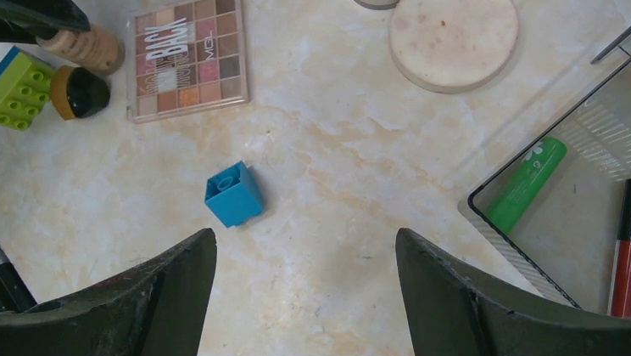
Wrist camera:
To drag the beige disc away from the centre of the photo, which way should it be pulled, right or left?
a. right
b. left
a.
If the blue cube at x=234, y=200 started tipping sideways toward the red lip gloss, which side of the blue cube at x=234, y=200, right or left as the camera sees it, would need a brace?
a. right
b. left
a.
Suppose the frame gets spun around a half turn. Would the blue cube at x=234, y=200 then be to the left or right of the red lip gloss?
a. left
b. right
b.
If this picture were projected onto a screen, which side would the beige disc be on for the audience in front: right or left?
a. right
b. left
a.
